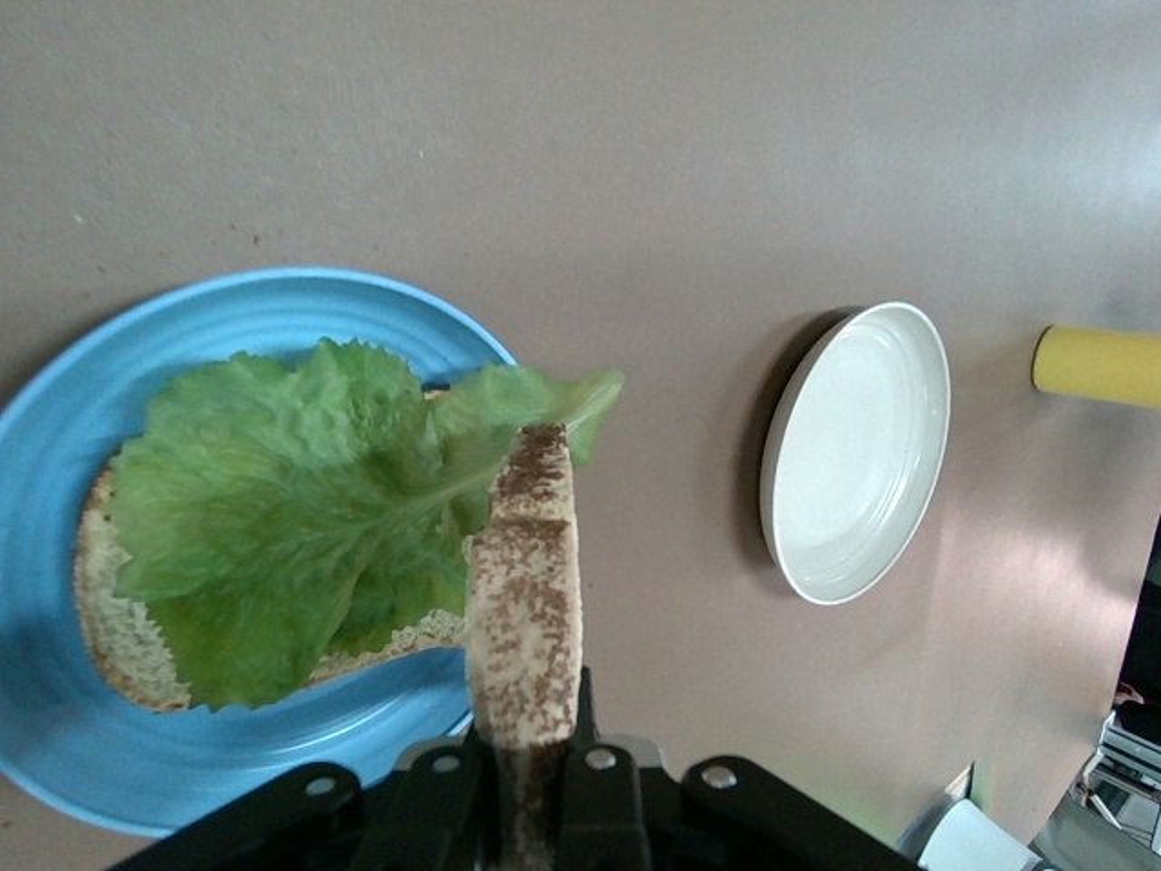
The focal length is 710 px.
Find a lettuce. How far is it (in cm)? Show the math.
Location: (311, 510)
Edges: (116, 589), (564, 381)
Apparent size = sqrt((564 - 116)^2 + (589 - 381)^2) = 494 px
True size ≈ 16.0 cm
Depth = focal length * true size / apparent size = 710 * 16.0 / 494 = 23.0 cm
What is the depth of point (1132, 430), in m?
0.92
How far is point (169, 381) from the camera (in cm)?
20.8
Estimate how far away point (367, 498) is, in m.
0.23
